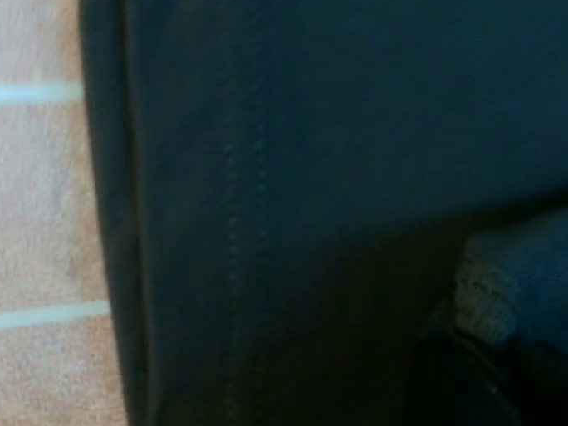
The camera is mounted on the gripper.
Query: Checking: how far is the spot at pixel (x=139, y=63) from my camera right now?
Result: about 12.1 centimetres
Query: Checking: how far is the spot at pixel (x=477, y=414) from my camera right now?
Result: about 9.7 centimetres
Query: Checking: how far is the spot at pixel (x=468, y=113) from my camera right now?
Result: about 13.8 centimetres
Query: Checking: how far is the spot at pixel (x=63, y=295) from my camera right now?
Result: about 13.5 centimetres
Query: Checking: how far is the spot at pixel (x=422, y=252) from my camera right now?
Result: about 13.9 centimetres
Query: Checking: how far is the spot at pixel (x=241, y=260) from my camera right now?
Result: about 12.8 centimetres
